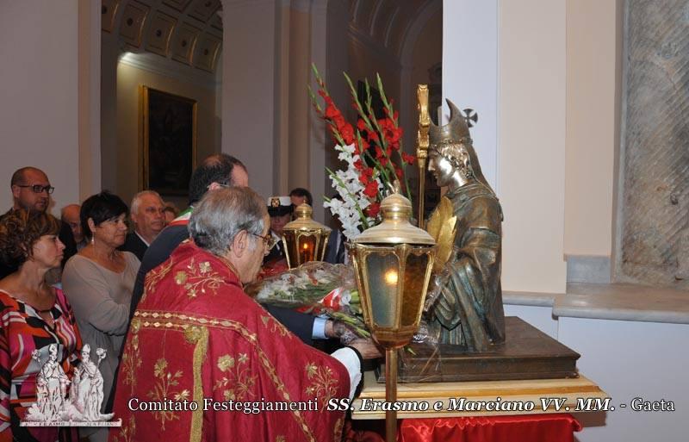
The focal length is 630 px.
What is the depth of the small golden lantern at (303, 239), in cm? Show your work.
Endpoints: (304, 202), (304, 264)
Actual span: about 32.8 cm
Span in the image = 264 - 202 = 62 px
Depth = focal length * actual span / span in the image = 630 * 32.8 / 62 = 333.3 cm
